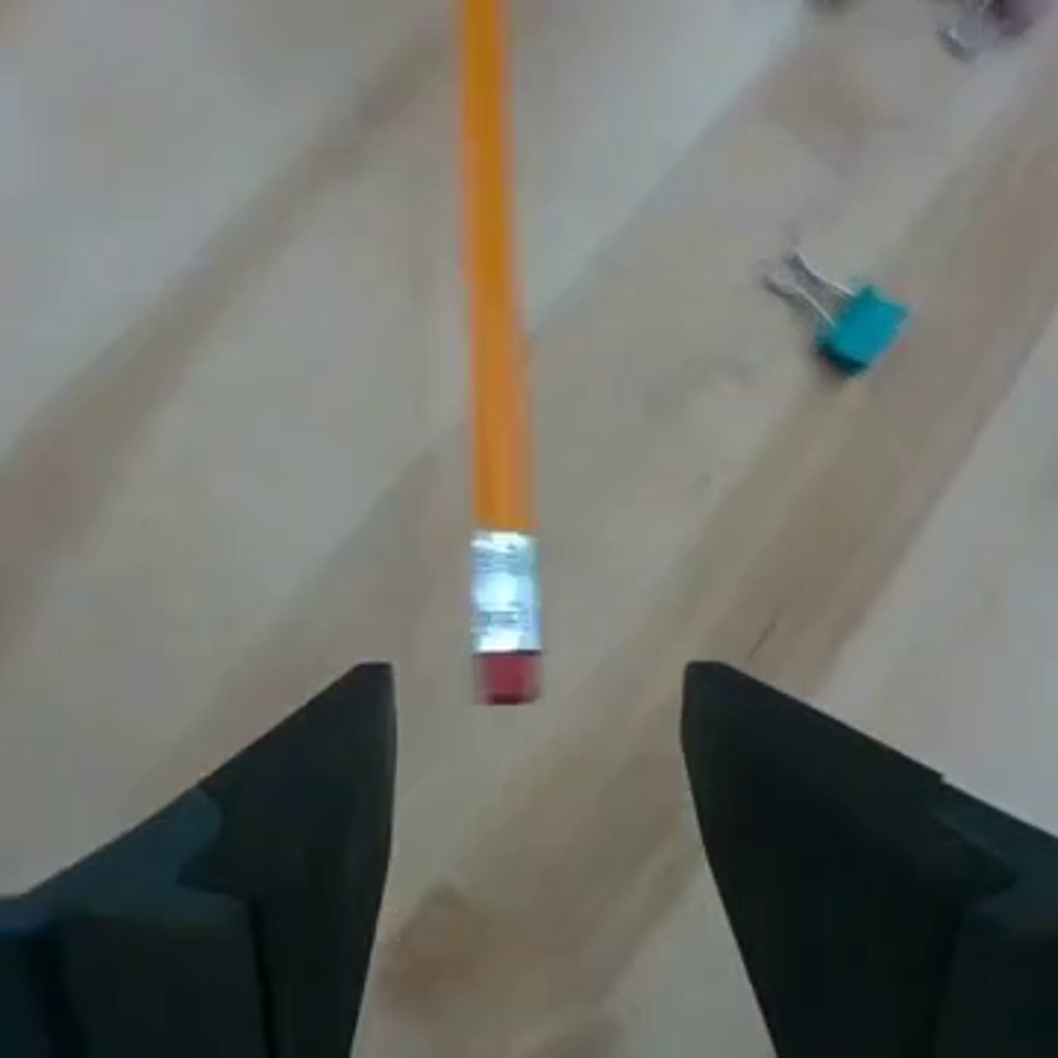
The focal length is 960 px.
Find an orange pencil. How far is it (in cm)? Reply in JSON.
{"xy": [489, 89], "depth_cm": 16.1}
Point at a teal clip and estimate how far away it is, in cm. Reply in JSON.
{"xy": [862, 318], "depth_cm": 17.1}
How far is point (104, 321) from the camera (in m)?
0.14
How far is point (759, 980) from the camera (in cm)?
8.7
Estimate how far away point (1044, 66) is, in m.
0.20
